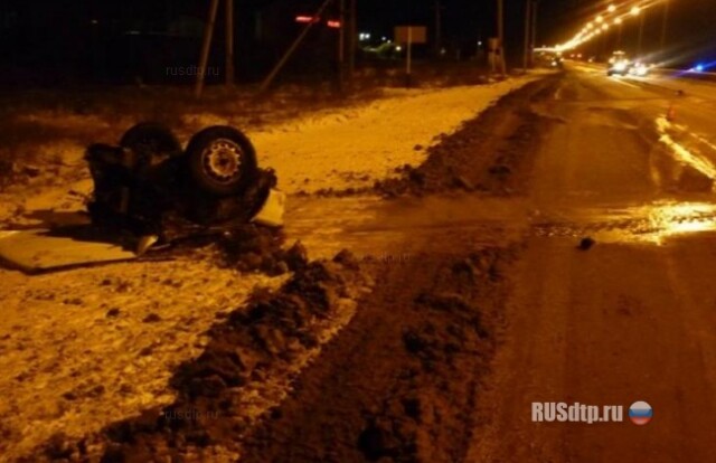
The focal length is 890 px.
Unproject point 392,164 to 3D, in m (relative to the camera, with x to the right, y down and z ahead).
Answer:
(0.56, -1.10, 14.65)

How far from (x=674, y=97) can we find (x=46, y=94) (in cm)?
2200

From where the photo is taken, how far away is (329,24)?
126ft

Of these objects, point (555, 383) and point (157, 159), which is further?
point (157, 159)

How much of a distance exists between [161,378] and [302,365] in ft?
2.99

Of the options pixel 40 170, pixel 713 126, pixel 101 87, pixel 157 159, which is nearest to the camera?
pixel 157 159

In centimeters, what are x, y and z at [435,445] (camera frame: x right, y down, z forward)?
(41, 114, 473)

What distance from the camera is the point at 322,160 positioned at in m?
15.2

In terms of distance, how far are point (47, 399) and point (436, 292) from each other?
328 centimetres

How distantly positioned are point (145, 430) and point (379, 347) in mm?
1851

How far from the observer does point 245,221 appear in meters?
9.44

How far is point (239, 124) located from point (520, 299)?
1403 cm

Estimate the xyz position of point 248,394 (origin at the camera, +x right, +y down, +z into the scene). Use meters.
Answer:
(-0.67, 0.99, 5.41)

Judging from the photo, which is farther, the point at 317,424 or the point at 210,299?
the point at 210,299

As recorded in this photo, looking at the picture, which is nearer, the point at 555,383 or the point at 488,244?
the point at 555,383

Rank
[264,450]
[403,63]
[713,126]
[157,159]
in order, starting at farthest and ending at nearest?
[403,63], [713,126], [157,159], [264,450]

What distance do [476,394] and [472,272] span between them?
2.63 m

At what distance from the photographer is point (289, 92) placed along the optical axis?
3059 centimetres

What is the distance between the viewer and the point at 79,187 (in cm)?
1284

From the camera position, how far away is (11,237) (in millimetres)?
9305

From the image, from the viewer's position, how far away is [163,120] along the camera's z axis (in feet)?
63.4

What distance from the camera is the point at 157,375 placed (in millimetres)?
5703

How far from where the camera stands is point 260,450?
4738 millimetres
